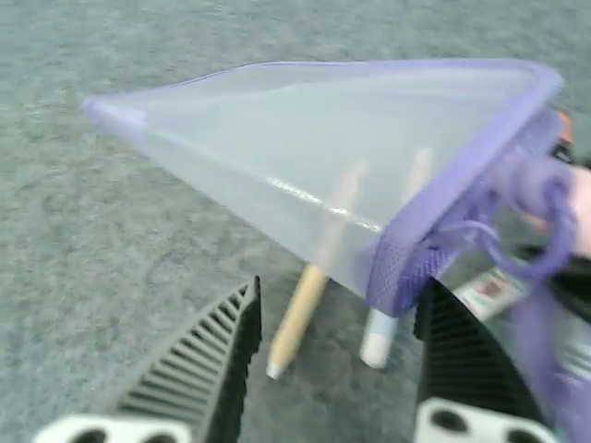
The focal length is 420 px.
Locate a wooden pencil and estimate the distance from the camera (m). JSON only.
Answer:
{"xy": [307, 300], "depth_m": 0.218}

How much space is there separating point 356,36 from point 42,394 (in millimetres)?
319

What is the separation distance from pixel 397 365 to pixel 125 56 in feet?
0.943

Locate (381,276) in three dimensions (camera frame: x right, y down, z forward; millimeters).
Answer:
(23, 15, 111)

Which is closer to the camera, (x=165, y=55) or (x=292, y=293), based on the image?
(x=292, y=293)

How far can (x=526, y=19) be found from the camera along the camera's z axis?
1.157ft

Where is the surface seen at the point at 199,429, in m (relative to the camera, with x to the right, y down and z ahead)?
(-0.016, 0.036, 0.072)

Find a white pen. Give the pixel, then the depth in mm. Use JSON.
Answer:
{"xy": [379, 338], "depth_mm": 208}

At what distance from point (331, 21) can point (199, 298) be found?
0.829 feet

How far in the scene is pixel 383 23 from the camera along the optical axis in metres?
0.346

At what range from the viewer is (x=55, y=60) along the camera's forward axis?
31.3cm

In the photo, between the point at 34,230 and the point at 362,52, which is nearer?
the point at 34,230

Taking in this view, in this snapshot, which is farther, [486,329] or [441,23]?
[441,23]

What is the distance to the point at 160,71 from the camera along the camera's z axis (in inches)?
12.21

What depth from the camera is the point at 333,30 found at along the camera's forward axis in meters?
0.339

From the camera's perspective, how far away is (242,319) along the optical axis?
10.4cm

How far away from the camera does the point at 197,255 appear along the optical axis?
23.6 cm

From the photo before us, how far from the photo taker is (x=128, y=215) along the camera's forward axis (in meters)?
0.248

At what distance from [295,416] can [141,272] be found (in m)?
0.111
